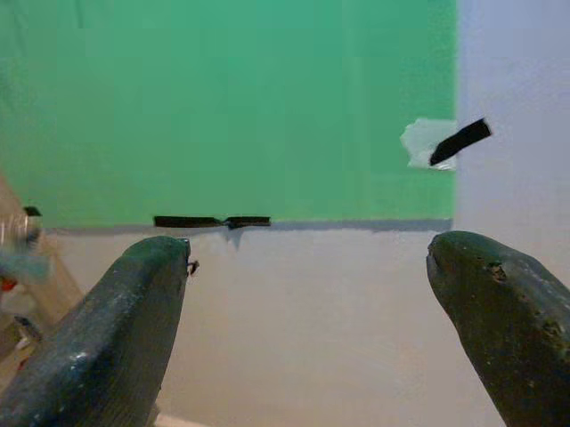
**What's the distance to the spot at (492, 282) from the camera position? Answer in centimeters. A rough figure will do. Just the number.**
7

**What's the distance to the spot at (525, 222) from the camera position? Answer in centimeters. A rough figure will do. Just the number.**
33

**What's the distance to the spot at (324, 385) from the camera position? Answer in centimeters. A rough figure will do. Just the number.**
55

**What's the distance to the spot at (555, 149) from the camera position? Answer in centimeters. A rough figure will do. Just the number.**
29

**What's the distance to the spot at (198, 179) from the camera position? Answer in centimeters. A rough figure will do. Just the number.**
42

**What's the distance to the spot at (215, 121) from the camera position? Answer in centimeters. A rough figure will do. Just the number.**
37

